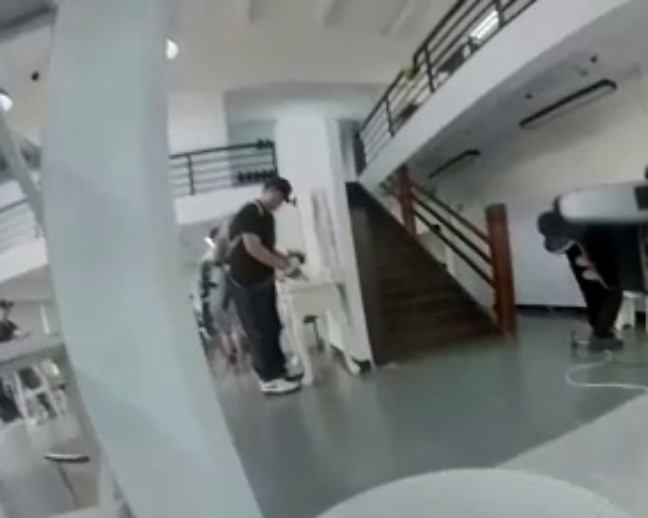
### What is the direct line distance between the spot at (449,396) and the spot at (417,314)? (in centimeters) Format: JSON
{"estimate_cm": 153.3}

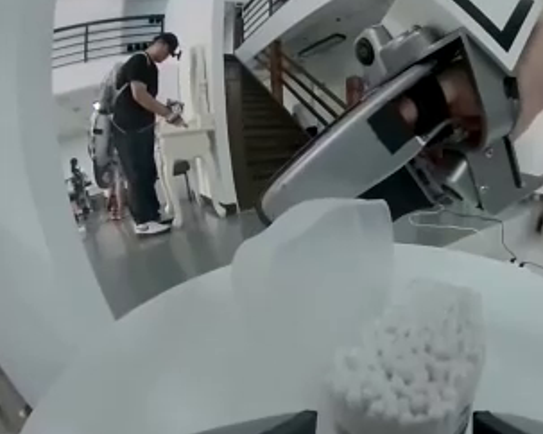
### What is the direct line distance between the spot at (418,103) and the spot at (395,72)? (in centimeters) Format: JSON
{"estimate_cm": 2.0}

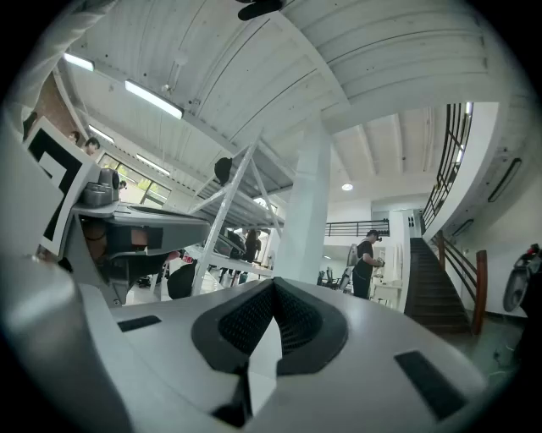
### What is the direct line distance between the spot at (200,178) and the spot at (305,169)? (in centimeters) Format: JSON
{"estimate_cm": 330.4}

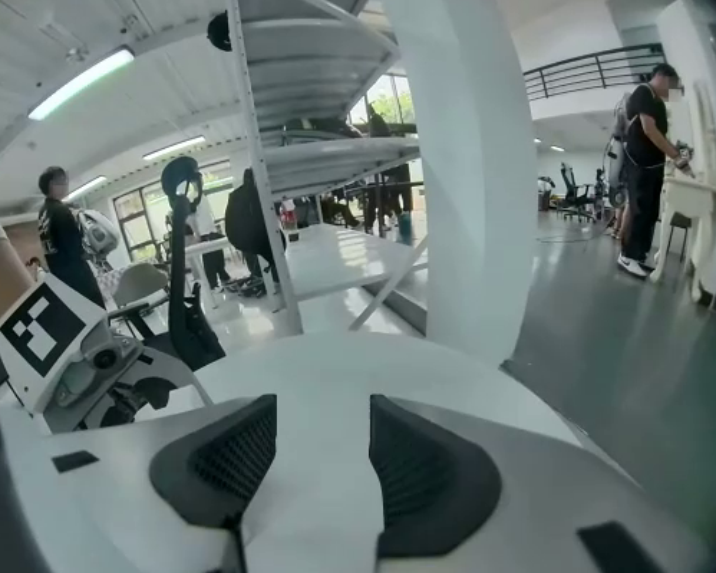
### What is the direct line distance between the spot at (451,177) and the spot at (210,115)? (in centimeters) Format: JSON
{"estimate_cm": 381.3}

